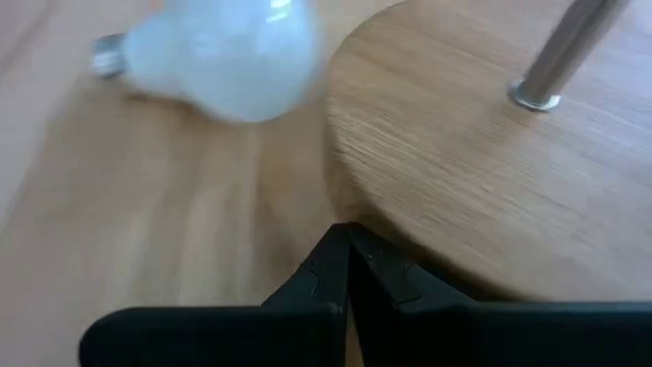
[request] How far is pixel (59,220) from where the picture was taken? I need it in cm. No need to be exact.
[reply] roughly 12 cm
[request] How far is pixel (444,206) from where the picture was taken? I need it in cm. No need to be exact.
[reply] roughly 9 cm
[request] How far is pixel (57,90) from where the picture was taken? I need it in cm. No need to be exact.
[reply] roughly 15 cm
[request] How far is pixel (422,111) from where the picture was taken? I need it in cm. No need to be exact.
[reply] roughly 10 cm
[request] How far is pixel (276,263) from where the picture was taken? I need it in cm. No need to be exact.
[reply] roughly 11 cm
